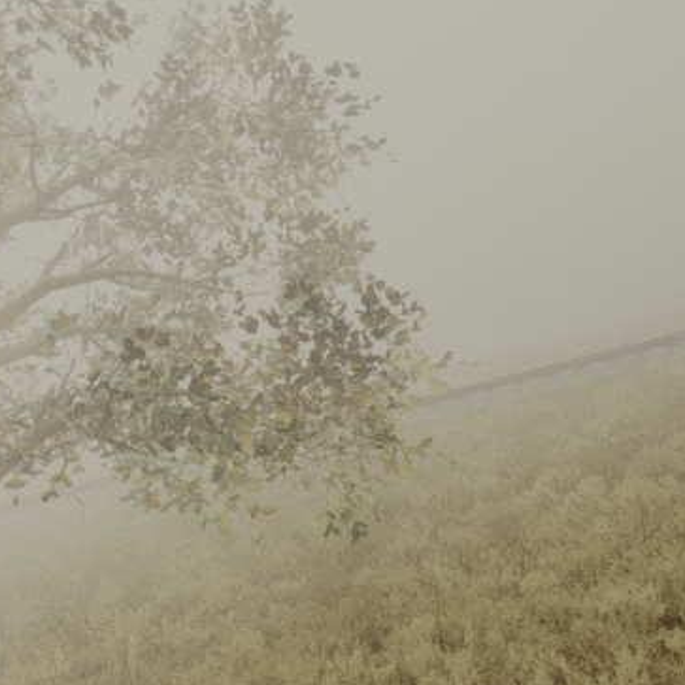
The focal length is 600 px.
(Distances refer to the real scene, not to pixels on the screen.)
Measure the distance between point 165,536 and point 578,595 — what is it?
30.8 feet

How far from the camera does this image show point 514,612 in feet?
18.1

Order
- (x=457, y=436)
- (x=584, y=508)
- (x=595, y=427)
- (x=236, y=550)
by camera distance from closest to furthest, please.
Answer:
(x=584, y=508)
(x=236, y=550)
(x=595, y=427)
(x=457, y=436)

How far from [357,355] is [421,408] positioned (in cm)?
1365

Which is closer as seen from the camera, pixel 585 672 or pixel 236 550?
pixel 585 672

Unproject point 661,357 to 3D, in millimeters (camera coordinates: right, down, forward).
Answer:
(10665, 483, 19268)

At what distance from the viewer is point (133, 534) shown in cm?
1576

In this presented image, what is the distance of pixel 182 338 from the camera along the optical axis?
9827 mm

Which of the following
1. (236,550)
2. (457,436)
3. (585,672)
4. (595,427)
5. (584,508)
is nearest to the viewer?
(585,672)

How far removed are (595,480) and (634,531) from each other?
2.00 m

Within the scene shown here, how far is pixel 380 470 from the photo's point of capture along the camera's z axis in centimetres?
1447

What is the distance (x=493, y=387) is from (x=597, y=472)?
481 inches

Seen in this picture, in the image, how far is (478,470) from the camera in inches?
481

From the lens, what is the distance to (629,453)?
35.0ft

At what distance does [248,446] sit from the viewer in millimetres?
7598

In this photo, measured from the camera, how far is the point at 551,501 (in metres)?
9.42

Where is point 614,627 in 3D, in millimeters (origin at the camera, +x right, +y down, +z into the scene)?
(2207, 2272, 4906)

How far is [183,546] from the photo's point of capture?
1306 cm

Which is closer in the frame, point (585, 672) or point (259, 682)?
point (585, 672)

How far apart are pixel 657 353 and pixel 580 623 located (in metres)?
16.6

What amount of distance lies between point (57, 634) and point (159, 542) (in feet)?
16.0

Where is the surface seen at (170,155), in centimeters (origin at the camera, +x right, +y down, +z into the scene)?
(-234, -262, 843)

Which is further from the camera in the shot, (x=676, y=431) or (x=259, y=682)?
(x=676, y=431)
